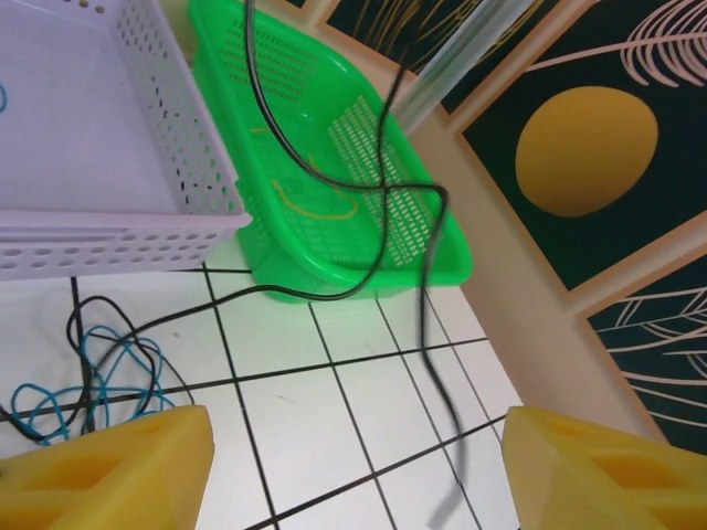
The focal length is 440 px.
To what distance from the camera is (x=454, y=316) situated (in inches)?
23.07

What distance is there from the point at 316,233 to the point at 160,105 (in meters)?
0.199

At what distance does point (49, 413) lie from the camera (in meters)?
0.247

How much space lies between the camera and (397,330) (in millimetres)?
491

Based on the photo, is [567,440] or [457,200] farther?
[457,200]

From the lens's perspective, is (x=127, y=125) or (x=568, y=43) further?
(x=568, y=43)

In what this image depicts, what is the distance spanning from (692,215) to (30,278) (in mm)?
646

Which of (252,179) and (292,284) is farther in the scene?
(292,284)

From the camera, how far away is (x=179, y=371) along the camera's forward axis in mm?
309

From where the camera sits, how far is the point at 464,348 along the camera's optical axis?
55.7 centimetres

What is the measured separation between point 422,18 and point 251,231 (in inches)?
18.52

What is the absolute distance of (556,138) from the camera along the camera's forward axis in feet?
2.021

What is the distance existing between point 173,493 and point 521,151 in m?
0.675

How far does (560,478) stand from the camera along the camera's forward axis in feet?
0.230

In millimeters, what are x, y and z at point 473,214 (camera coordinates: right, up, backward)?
(195, 84, -699)

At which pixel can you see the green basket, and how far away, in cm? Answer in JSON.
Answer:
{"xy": [330, 144], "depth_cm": 61.7}

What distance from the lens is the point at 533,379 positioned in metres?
0.617

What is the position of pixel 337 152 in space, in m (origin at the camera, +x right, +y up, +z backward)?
(-0.019, 0.160, -0.610)

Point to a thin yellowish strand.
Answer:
[327, 216]
